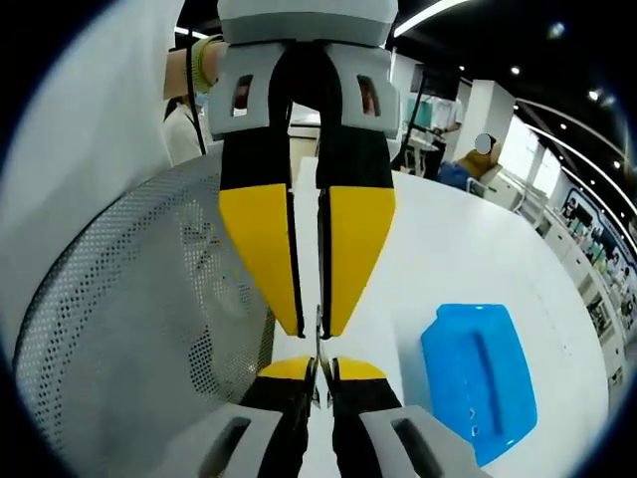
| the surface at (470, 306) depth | 0.18 m |
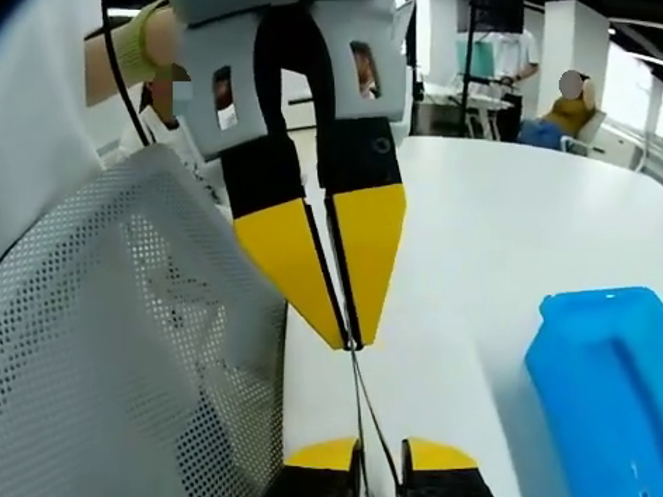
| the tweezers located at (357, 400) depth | 0.15 m |
